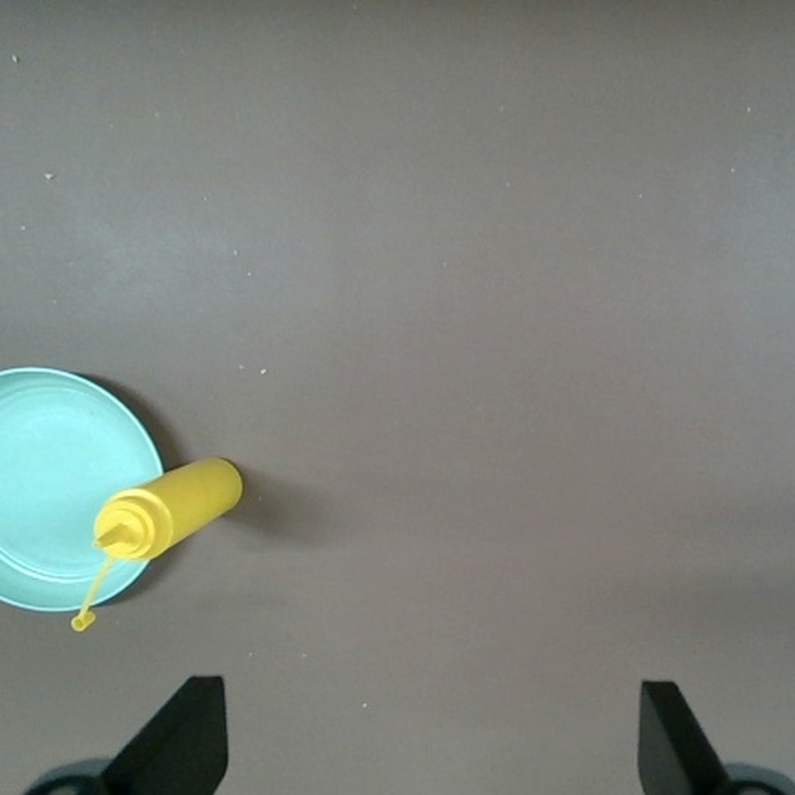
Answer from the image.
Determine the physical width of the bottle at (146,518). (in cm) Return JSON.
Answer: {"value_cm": 4.2}
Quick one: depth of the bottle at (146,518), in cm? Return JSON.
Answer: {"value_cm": 43.3}
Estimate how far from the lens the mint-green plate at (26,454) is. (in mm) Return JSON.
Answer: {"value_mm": 573}
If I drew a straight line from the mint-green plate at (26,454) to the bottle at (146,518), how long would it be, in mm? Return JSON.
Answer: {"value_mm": 220}
